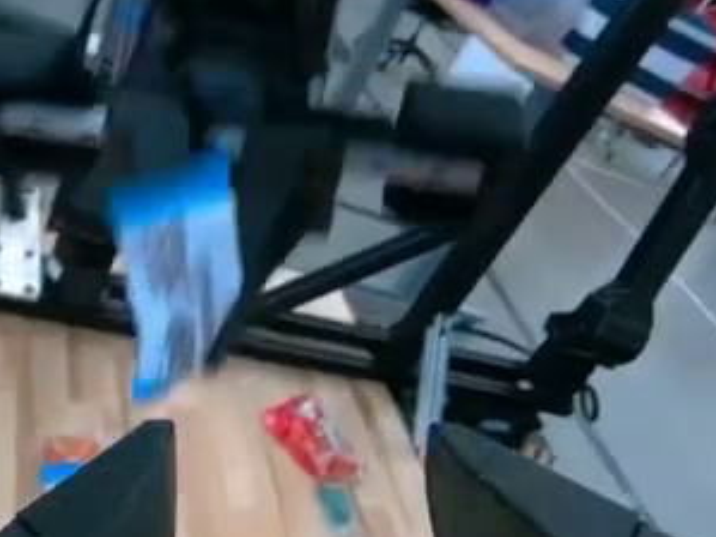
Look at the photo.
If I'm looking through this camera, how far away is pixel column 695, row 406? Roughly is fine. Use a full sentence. The range from the camera to pixel column 695, row 406 is 11 ft.
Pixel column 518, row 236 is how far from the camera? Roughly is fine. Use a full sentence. From where the picture was taken, pixel column 518, row 236 is about 14 ft away.
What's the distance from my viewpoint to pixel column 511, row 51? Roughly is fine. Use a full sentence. The distance from the camera to pixel column 511, row 51 is 7 ft.
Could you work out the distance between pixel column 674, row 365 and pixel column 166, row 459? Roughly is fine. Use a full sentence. The 3D distance between pixel column 674, row 365 and pixel column 166, row 459 comes to 13 ft.
